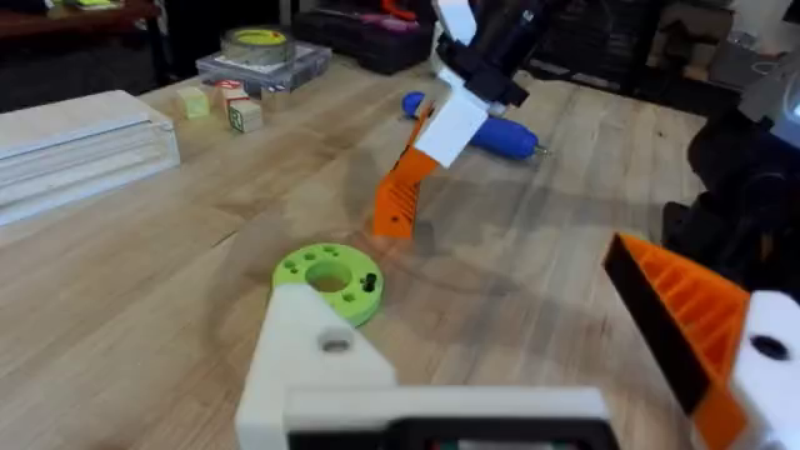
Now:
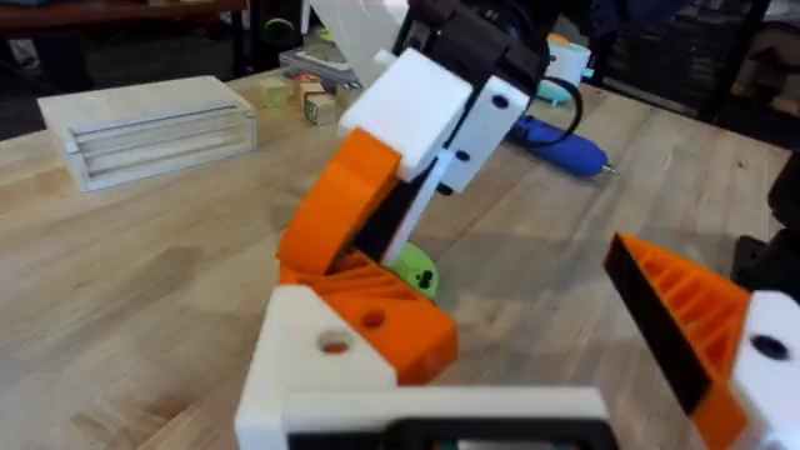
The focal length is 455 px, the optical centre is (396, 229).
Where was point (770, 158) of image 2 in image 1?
[687, 125]
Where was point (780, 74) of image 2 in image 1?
[688, 44]
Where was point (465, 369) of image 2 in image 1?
[418, 368]
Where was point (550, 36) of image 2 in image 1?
hidden
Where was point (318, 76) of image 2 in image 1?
[240, 81]
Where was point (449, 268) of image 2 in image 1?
[392, 267]
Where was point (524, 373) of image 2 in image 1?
[476, 364]
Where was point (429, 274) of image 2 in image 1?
[372, 276]
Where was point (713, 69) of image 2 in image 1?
[629, 45]
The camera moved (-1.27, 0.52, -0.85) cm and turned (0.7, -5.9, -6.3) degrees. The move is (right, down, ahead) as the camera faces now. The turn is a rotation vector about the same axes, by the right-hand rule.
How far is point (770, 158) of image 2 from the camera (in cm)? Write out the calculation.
In image 1: (687, 125)
Lens distortion: small
With the camera's turn undone = (687, 125) rotated by (-0.7, 5.9, 6.3) degrees = (768, 161)
Parallax in y = 161 − 158 = 3 px, too small to triangulate
Depth by eye ≈ 74.0 cm
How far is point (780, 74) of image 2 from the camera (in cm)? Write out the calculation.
In image 1: (688, 44)
Lens distortion: small
With the camera's turn undone = (688, 44) rotated by (-0.7, 5.9, 6.3) degrees = (778, 74)
Parallax in x = 778 − 780 = -2 px, too small to triangulate
Depth by eye ≈ 167.9 cm
